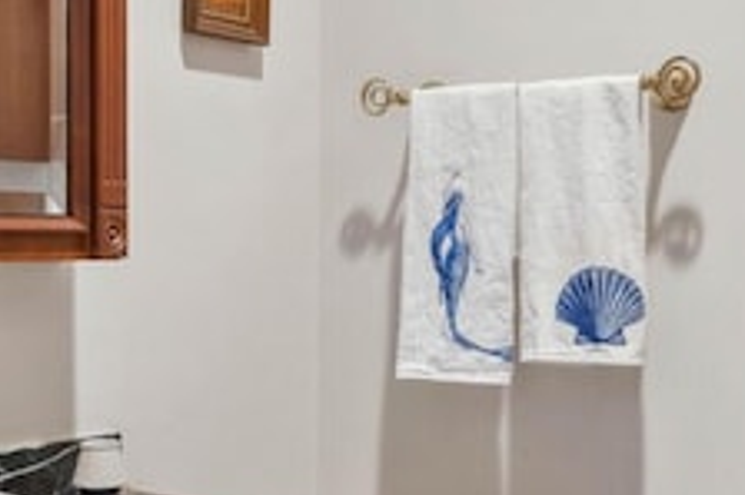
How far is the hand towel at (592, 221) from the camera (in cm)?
175.4
